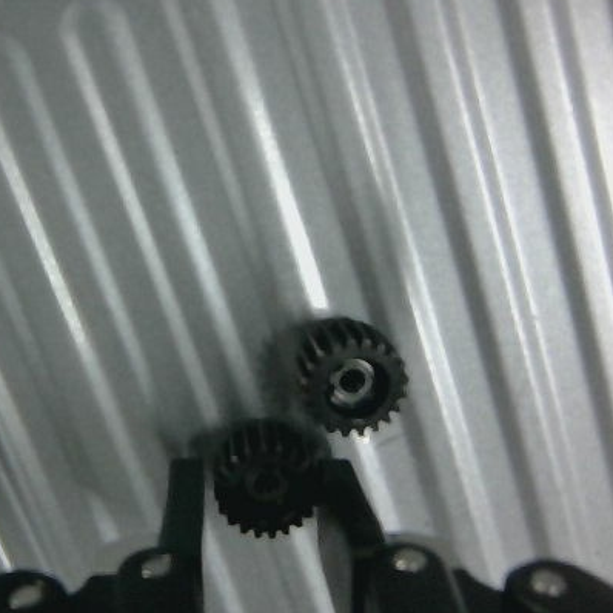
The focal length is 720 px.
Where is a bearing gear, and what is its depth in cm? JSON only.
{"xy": [351, 370], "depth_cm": 14.3}
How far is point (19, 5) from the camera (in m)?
0.135
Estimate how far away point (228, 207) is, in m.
0.143
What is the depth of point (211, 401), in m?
0.152
